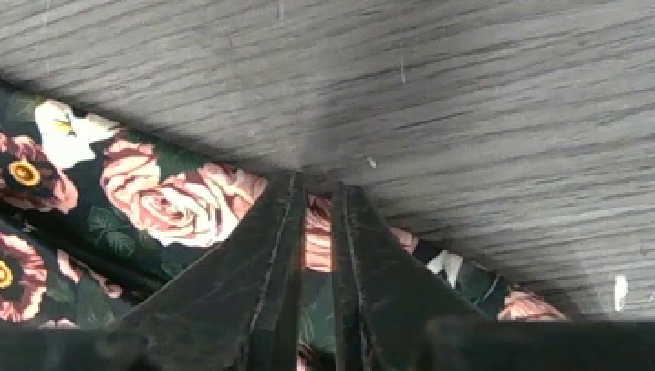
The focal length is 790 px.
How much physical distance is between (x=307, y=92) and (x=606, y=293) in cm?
7.0

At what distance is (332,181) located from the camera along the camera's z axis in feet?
0.516

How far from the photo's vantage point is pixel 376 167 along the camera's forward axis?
153 mm

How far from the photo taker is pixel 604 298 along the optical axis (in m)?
0.157

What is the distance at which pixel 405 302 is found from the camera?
89 millimetres

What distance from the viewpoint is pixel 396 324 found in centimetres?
8.3

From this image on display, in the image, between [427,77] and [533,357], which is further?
[427,77]

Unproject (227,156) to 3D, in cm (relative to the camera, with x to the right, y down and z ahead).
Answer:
(-2.0, -0.6, 16.0)

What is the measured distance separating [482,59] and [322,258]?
5.2 cm

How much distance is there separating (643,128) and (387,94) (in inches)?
1.78

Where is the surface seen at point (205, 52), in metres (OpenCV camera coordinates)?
(-0.023, -0.026, 0.149)

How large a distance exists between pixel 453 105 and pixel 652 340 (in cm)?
11.0

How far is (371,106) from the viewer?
0.147 meters

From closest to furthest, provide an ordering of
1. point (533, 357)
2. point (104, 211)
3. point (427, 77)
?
point (533, 357), point (427, 77), point (104, 211)

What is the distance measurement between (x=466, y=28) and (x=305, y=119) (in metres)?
0.036

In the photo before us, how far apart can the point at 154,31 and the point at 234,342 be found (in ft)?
0.289

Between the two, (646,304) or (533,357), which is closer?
(533,357)

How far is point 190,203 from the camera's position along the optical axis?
0.163 meters

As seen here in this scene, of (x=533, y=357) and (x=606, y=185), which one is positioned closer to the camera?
(x=533, y=357)

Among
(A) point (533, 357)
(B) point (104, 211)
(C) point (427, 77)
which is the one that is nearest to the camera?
(A) point (533, 357)

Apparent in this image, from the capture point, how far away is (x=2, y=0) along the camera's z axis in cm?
15.4

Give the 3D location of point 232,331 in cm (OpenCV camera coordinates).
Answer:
(-1.0, 1.5, 8.1)

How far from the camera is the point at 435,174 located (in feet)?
0.496
